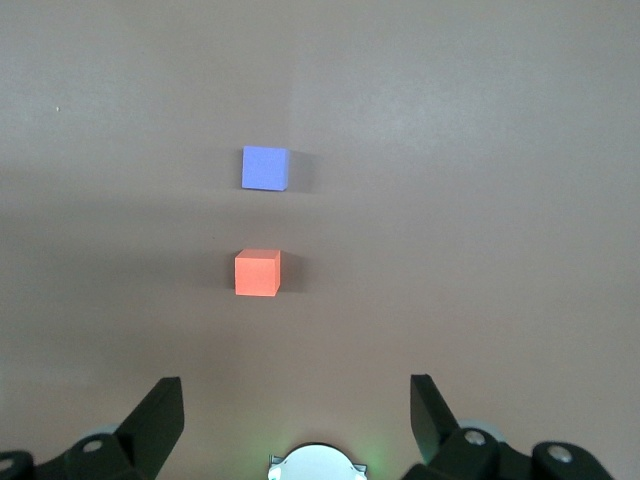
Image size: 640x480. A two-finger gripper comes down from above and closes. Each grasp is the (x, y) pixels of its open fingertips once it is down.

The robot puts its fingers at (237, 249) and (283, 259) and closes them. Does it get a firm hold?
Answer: Yes

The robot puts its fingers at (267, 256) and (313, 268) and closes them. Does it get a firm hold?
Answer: No

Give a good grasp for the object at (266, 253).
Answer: [[233, 267], [285, 268]]

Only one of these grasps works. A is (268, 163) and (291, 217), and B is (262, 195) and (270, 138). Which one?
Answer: B

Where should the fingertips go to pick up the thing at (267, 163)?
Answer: [[240, 166], [296, 169]]

